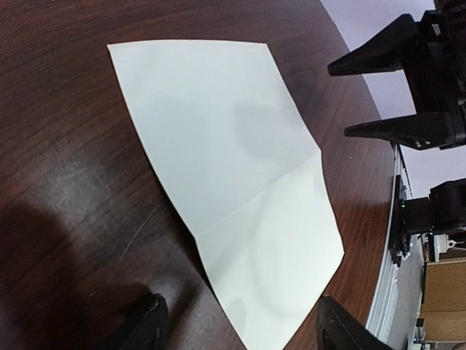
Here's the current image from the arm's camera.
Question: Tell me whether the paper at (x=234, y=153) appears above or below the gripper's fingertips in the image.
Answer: Above.

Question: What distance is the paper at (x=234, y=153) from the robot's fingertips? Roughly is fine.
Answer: 8 centimetres.

